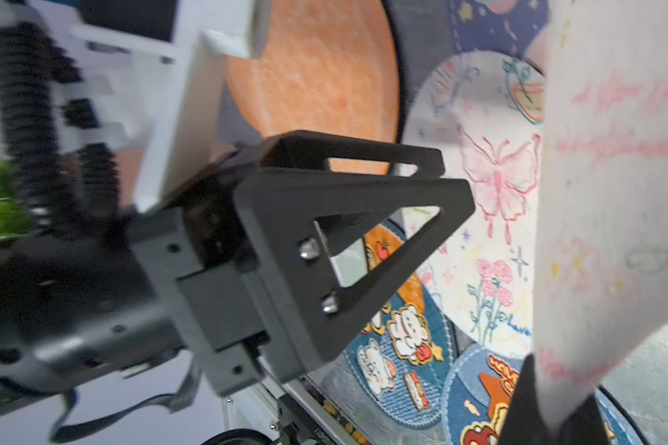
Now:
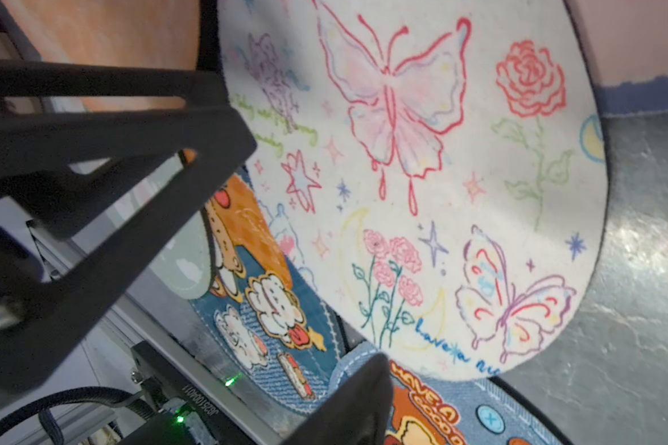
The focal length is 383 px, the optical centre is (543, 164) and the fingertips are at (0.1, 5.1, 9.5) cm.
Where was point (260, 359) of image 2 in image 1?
[389, 382]
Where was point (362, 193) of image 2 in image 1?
[477, 235]
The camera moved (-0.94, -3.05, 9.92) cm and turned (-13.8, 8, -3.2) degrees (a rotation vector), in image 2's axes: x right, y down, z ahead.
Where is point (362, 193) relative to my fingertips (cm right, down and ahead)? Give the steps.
Match in image 1: (477, 235)
Lens distortion: small
Corrected for the turn = (477, 235) rotated by (13.8, -8, 3.2) degrees = (420, 137)
Disparity in x = 420 - 362 = 58 px
Pixels from centre = 420 - 543 = -123 px
Depth = (focal length · move right - pixels from centre · move ahead) / disparity = (383 · (-0.94) - (-123) · 9.92) / 58 = (-360.02 - (-1220.16)) / 58 = 860.14 / 58 = 14.8 cm
Right of the camera = (x - centre x) · depth / focal length = (362 - 543) · 14.8 / 383 = -7.0 cm
Down from the camera = (y - centre y) · depth / focal length = (193 - 164) · 14.8 / 383 = 1.1 cm
From the fingertips = (right, down, depth) - fingertips = (-7.0, 1.1, 14.8) - (0.1, 5.1, 9.5) = (-7.1, -4.0, 5.3) cm
Between the fingers? no
